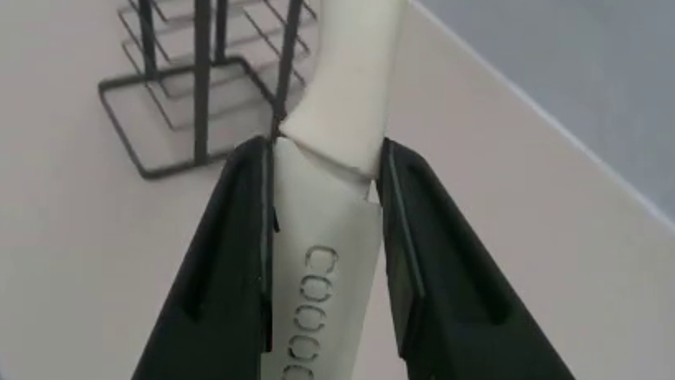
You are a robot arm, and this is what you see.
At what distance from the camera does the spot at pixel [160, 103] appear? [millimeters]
Roughly 543 mm

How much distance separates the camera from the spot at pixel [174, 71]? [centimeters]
Roughly 57.2 cm

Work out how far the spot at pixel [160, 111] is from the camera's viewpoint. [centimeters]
Roughly 52.7 cm

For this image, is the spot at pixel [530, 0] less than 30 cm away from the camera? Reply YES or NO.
NO

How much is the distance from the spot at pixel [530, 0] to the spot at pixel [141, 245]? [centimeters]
Roughly 49.2 cm

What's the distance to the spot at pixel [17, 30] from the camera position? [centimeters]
Roughly 54.8 cm

